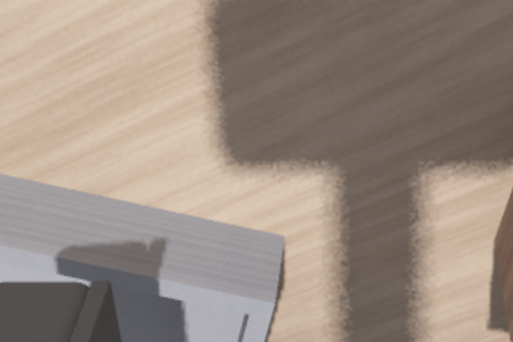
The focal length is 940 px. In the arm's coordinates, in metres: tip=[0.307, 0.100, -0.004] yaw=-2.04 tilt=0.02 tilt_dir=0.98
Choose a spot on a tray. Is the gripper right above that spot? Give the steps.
Tray: pixel (64, 233)
Spot straight below the gripper: (369, 167)
Gap right in the image ≈ -0.048 m
Gap up in the image ≈ -0.005 m
Image right, in the arm's axes = (cos(yaw), sin(yaw)) = (cos(-2.04), sin(-2.04)) = (-0.452, -0.892)
Image up, in the arm's axes = (-sin(yaw), cos(yaw)) = (0.892, -0.452)
Move = gap right × image right + gap up × image up = -0.048 × (-0.452, -0.892) + (-0.005) × (0.892, -0.452) = (0.017, 0.045) m
Goal = tip + move = (0.307, 0.100) + (0.017, 0.045) = (0.324, 0.145) m
Length of the move = √(0.017² + 0.045²) = 0.048 m
Lined up (within 0.02 m)? 0.048 ≥ 0.02, so no
